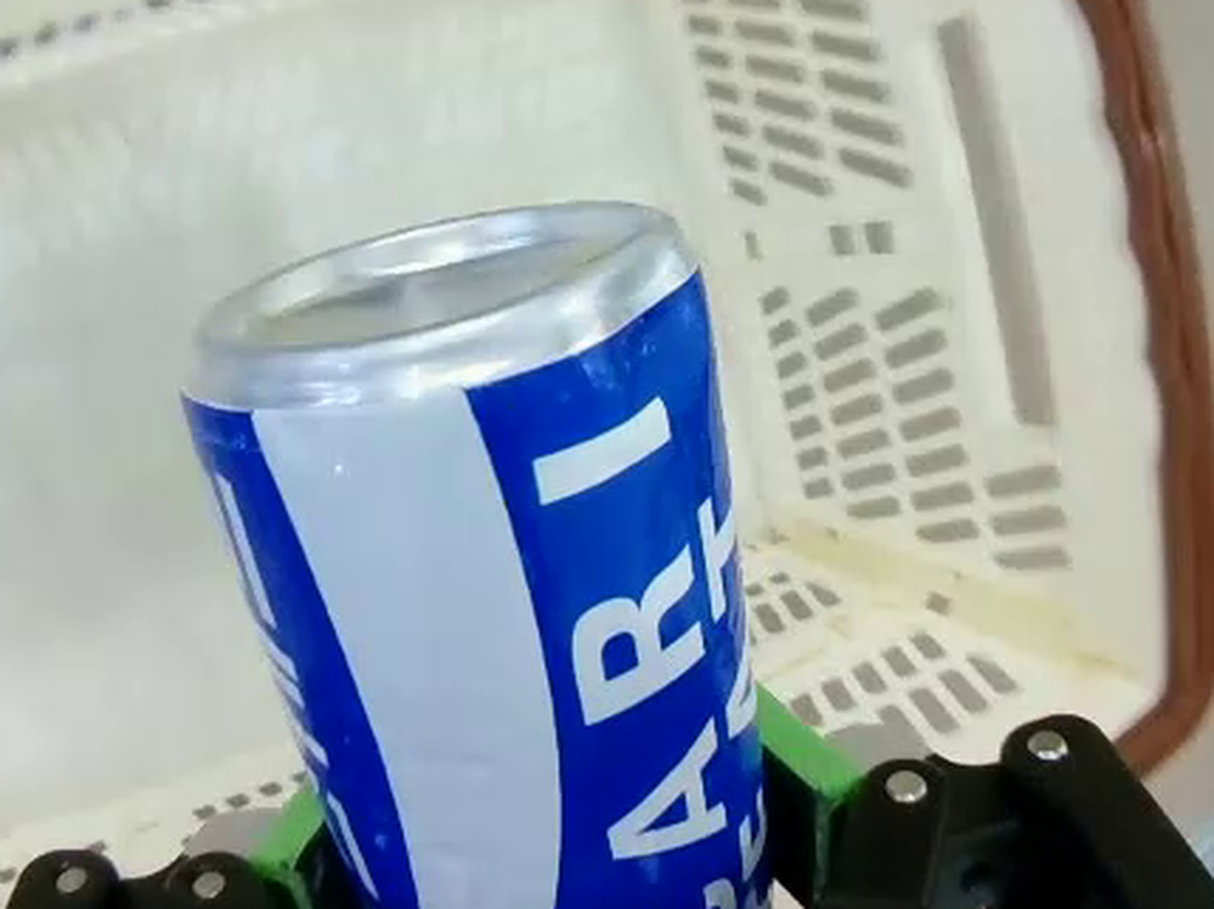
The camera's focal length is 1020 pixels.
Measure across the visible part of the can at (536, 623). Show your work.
Actual size ≈ 4.7 cm
Edge pixels: (269, 659), (742, 596)
Apparent size = √((742 − 269)² + (659 − 596)²) = 477 px
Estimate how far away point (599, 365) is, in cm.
8.1
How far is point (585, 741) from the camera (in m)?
0.089
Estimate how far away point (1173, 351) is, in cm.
19.6
